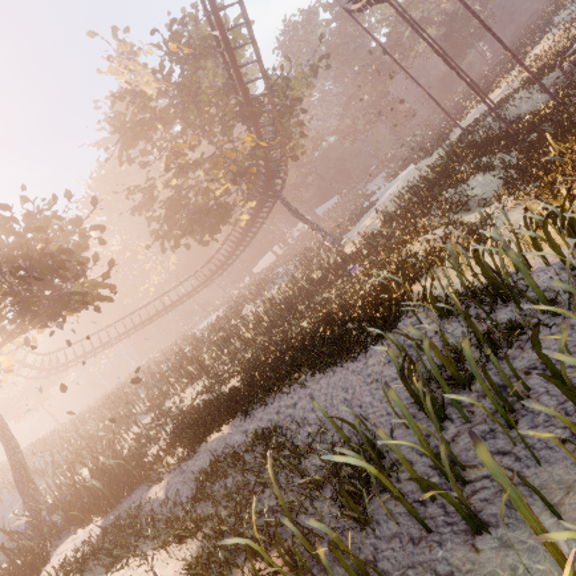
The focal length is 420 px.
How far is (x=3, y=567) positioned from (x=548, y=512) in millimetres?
15392

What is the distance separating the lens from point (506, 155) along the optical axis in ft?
62.7

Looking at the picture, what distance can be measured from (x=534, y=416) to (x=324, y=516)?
2583mm

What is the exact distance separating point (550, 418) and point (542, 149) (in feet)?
53.3

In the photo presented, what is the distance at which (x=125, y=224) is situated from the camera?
6209 cm

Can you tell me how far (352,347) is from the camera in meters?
9.75

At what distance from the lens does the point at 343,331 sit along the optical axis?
11284 mm

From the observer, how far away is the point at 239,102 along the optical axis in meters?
26.0

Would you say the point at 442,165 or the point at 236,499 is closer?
the point at 236,499

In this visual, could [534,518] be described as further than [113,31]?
No

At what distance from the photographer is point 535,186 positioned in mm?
14718

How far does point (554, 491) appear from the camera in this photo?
337 centimetres

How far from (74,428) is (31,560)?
16.4 m

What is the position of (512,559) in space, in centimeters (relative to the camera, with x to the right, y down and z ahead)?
(163, 199, 309)

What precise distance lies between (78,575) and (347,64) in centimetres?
8502

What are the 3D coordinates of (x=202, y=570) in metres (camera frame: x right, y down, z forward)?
(-1.07, 3.49, 5.01)

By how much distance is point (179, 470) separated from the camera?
10.4 metres

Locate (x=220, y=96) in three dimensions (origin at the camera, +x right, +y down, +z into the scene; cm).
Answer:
(-443, -1229, 2792)

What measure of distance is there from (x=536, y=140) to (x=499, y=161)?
1479 mm

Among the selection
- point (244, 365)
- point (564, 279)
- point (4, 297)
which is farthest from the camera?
point (244, 365)

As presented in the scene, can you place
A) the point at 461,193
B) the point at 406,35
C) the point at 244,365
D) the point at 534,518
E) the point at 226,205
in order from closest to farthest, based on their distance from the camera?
the point at 534,518
the point at 244,365
the point at 461,193
the point at 226,205
the point at 406,35

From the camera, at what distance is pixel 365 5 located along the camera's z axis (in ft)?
80.5

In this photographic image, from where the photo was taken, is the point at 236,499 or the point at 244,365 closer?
the point at 236,499
